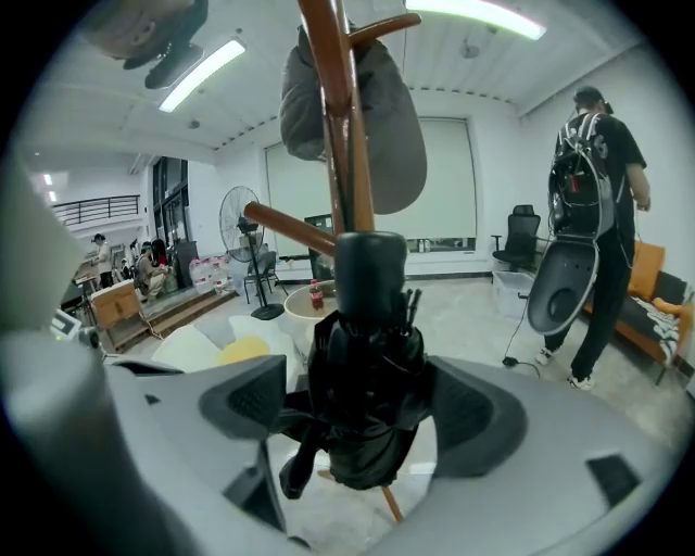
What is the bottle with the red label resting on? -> A round table
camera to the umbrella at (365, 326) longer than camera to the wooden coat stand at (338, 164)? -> No.
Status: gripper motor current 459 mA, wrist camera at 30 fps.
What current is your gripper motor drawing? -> My gripper motor is drawing 459 mA.
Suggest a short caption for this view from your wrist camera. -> Gripper by a wooden coat stand
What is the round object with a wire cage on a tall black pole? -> It is a standing fan.
